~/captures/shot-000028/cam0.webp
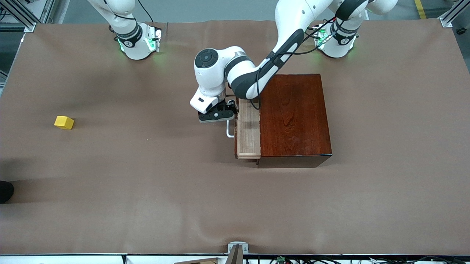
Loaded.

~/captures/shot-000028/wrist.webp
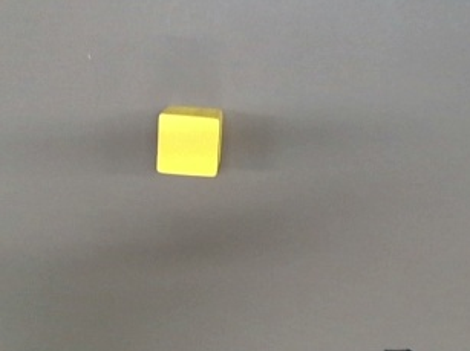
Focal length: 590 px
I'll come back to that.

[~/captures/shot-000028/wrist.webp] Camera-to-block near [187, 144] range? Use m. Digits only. 0.479
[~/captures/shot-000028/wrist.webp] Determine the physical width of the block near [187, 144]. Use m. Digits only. 0.053
